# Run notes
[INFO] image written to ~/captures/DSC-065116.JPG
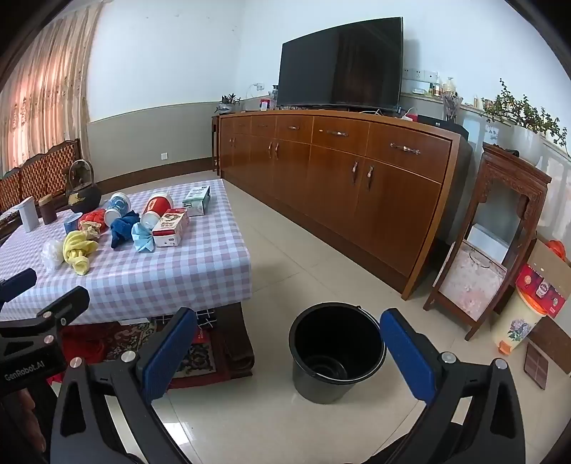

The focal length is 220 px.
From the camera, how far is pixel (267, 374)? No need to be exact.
24 inches.
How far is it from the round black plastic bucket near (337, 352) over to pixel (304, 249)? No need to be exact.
27 inches.
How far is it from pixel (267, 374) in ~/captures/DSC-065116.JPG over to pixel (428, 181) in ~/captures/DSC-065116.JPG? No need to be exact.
35 inches.
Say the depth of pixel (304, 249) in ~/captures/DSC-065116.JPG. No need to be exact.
48 inches.
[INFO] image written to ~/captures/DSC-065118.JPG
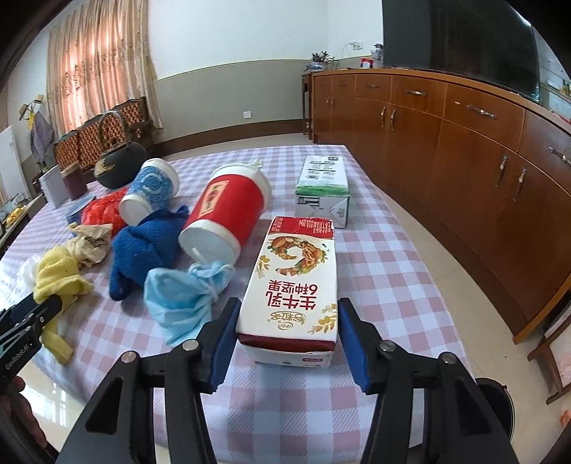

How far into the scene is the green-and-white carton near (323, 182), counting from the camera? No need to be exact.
8 inches.
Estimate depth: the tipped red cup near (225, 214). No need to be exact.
6 inches.
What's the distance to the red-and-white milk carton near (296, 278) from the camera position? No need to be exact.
5 inches.
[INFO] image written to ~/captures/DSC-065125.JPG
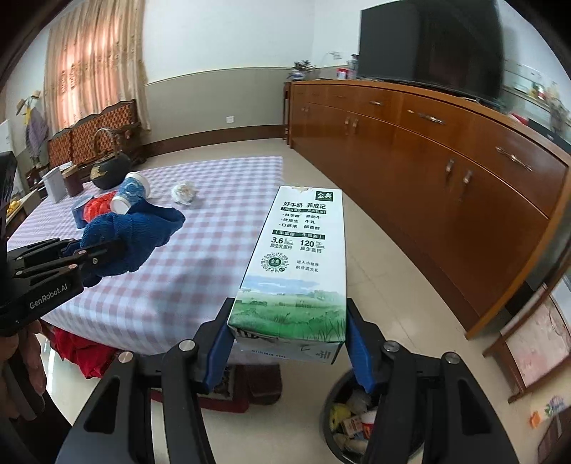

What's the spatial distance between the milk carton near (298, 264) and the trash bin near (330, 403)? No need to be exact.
13 inches.
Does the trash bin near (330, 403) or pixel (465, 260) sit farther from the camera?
Pixel (465, 260).
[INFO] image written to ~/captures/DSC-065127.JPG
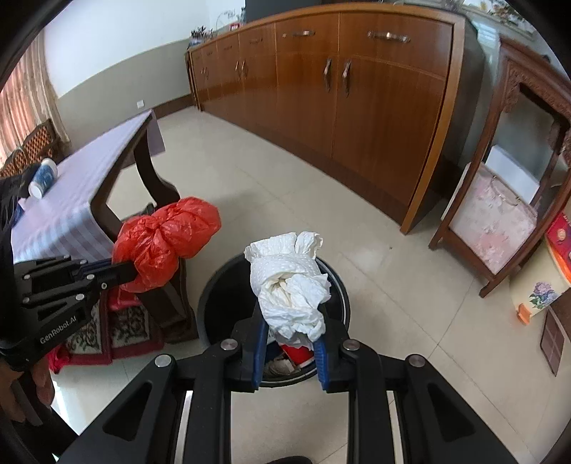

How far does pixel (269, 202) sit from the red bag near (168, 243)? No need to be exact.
28 inches.
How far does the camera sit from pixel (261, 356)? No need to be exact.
3 inches.
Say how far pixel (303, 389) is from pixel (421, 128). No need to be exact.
29 inches.
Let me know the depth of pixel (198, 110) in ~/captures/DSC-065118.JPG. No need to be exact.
78 inches.
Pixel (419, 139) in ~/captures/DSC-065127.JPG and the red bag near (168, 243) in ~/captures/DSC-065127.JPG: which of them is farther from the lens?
Pixel (419, 139) in ~/captures/DSC-065127.JPG.
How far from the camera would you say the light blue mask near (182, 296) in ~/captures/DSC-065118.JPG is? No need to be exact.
5 inches.
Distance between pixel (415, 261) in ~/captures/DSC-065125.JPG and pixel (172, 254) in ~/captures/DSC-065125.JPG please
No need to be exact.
38 inches.
